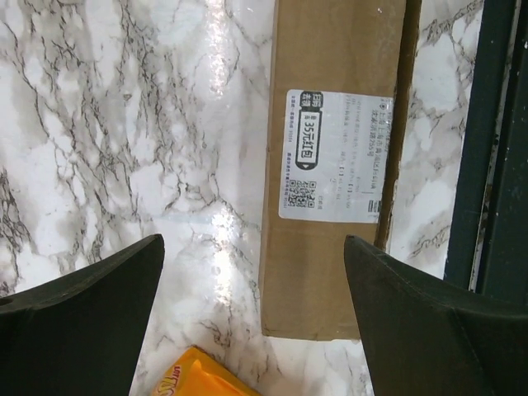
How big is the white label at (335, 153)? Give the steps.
True size ≈ 7.6 cm
Edge pixels: (330, 221), (340, 93)
Size in pixels = √((340 − 330)² + (221 − 93)²) = 128 px
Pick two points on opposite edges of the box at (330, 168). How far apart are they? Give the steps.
True size ≈ 7.2 cm
Edge pixels: (267, 164), (385, 172)
Size in pixels = √((385 − 267)² + (172 − 164)²) = 118 px
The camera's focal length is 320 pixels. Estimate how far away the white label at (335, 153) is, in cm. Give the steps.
Depth = focal length × true size / size in pixels = 320 × 7.6 / 128 = 19.0 cm
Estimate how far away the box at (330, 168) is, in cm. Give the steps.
Depth = focal length × true size / size in pixels = 320 × 7.2 / 118 = 19.5 cm
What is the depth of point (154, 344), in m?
0.293
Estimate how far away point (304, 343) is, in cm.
29.8
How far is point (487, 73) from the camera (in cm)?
26.0
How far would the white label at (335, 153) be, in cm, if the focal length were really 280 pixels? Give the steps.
Depth = focal length × true size / size in pixels = 280 × 7.6 / 128 = 16.6 cm
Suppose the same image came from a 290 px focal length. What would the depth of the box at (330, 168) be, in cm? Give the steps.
Depth = focal length × true size / size in pixels = 290 × 7.2 / 118 = 17.7 cm
